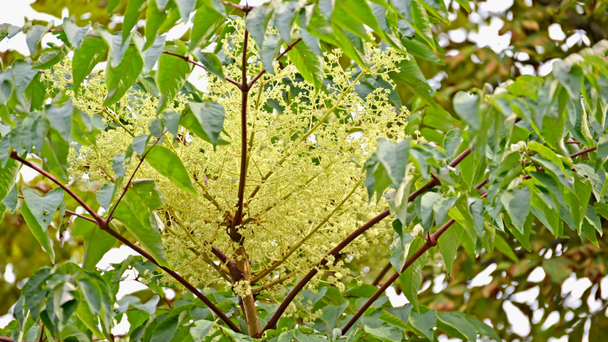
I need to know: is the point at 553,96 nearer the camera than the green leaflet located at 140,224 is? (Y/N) Y
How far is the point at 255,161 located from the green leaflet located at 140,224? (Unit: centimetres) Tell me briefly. Roughly 16.3 cm.
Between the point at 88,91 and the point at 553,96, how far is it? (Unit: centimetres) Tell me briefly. Just about 59.0 cm.
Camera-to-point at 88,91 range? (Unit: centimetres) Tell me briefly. Close to 109.9 cm.
